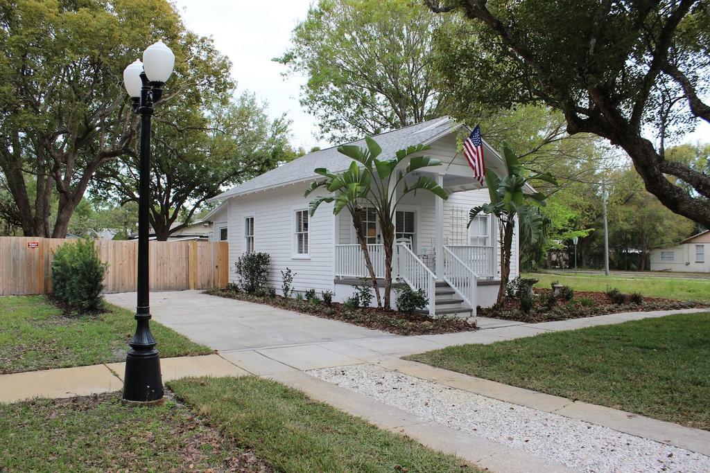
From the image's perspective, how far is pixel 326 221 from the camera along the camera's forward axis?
1432 centimetres

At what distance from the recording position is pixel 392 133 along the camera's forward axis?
1625 centimetres

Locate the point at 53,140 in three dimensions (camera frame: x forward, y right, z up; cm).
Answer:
(1844, -1095, 348)

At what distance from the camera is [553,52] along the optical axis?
9203mm

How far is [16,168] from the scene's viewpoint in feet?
64.5

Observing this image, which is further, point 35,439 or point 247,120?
point 247,120

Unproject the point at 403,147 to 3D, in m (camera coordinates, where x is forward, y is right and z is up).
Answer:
(13.02, 1.24, 2.30)

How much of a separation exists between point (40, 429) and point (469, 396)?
4.17 meters

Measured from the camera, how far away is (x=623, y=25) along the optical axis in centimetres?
891

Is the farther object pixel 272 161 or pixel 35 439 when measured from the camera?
pixel 272 161

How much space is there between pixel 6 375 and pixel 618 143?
31.8 ft

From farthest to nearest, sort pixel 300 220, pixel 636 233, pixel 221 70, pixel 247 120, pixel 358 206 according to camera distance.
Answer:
pixel 636 233
pixel 247 120
pixel 221 70
pixel 300 220
pixel 358 206

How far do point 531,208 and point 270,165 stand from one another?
2021 cm

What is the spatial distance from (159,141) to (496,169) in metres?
15.6

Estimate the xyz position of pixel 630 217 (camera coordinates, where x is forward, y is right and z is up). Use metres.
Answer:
(44.75, 24.32, 1.71)

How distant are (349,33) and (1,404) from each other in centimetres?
2349

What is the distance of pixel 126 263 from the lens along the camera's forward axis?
58.5 feet

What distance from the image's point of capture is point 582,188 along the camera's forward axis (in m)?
23.6

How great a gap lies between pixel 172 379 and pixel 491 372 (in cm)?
402

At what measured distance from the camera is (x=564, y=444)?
4.23 metres

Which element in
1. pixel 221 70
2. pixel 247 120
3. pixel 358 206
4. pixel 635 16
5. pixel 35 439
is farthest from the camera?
pixel 247 120

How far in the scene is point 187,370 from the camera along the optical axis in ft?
21.6

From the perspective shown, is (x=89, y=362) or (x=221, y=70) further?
(x=221, y=70)
